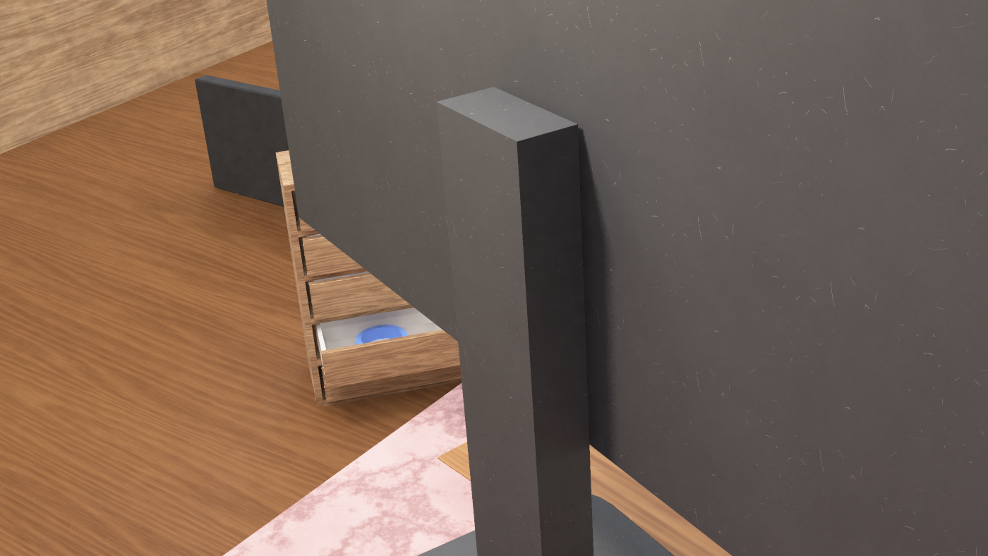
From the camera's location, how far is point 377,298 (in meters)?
2.255

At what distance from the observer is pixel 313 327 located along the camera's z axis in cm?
241.1

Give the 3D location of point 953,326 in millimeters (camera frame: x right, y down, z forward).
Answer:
(114, 12, 308)

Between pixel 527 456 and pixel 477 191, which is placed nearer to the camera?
pixel 477 191

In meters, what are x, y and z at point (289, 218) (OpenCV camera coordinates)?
(-0.357, -0.104, 2.160)

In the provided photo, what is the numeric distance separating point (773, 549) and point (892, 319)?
11.0 centimetres

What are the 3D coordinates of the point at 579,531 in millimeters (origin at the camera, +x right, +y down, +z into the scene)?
(35, 103, 501)

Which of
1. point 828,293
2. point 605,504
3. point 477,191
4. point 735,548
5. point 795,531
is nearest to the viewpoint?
point 828,293

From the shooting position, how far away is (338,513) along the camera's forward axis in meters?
0.698

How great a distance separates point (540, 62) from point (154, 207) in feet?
9.756

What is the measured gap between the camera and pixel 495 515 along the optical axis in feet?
1.713

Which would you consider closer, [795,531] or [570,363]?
[795,531]

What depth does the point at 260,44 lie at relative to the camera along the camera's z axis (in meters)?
4.597

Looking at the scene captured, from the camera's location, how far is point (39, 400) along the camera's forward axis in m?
2.426

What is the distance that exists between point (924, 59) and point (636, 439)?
8.07 inches

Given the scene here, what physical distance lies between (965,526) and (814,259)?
8.1cm

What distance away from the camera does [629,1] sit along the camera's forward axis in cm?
38.3

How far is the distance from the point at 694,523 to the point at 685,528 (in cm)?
23.4

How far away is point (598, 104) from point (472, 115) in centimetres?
5.1

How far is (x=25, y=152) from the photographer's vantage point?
12.211ft

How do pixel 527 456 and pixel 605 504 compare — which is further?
pixel 605 504

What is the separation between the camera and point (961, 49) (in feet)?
0.924

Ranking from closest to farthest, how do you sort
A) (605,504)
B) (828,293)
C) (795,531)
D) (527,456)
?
(828,293), (795,531), (527,456), (605,504)
